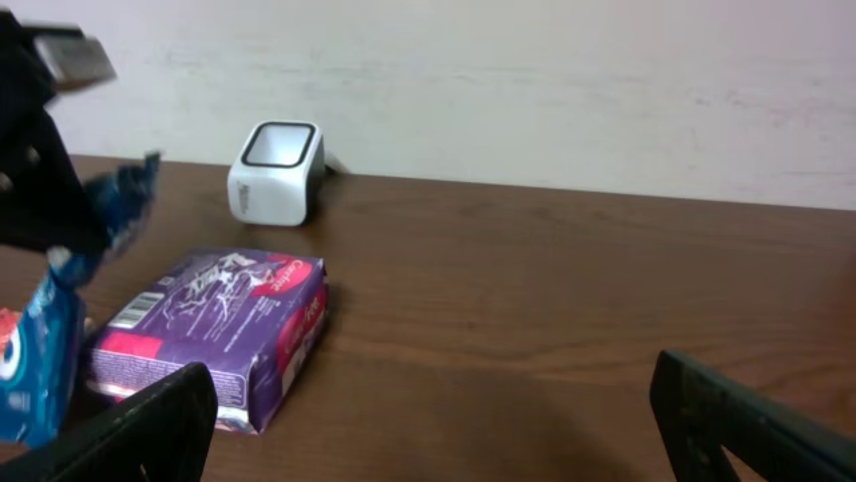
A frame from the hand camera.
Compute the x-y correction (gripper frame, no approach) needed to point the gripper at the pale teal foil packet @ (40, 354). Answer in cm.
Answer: 20.9 left; 8.3 down
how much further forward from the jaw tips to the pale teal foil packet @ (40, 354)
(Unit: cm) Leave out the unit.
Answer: 11.3
